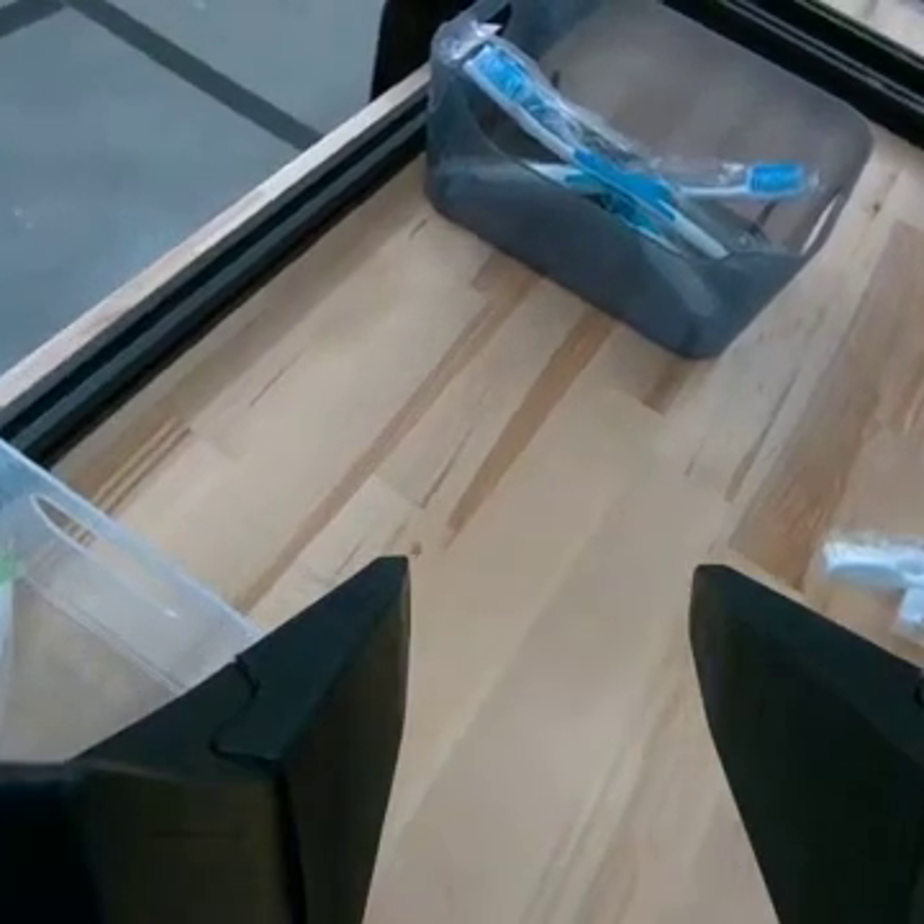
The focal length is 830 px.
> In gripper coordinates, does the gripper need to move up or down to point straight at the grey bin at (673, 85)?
up
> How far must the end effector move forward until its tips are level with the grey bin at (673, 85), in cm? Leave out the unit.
42.1
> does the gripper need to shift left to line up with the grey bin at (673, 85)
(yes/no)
No
